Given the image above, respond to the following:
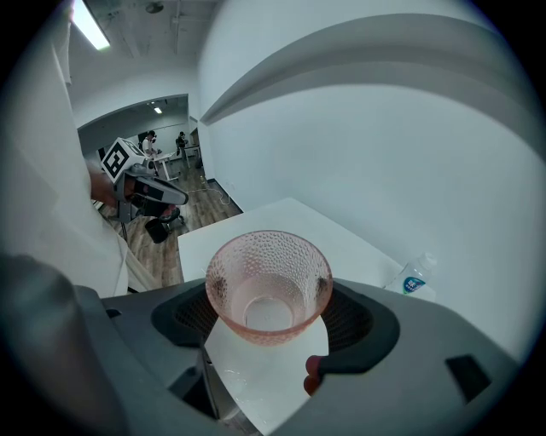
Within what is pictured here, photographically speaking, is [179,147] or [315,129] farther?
[179,147]

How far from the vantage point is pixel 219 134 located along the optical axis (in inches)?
67.19

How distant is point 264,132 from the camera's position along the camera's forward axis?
812 millimetres

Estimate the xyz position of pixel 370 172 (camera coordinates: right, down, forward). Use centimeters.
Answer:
(34.9, -15.6, 37.8)

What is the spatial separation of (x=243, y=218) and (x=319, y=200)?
0.378 m

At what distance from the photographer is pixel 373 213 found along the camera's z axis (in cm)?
41.3

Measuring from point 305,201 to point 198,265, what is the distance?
1.954 ft

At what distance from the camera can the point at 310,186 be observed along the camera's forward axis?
0.641 metres

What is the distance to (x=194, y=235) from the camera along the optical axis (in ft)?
1.506

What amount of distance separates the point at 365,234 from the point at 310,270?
517 mm

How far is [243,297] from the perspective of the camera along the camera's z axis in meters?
0.101

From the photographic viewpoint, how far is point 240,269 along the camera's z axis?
95 millimetres

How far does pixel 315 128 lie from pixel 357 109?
20.5 cm

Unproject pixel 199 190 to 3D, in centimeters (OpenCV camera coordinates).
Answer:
(-164.1, -59.9, 269.3)

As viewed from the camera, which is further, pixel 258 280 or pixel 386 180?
pixel 386 180

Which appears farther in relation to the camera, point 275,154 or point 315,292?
point 275,154

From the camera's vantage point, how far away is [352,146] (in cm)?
39.8
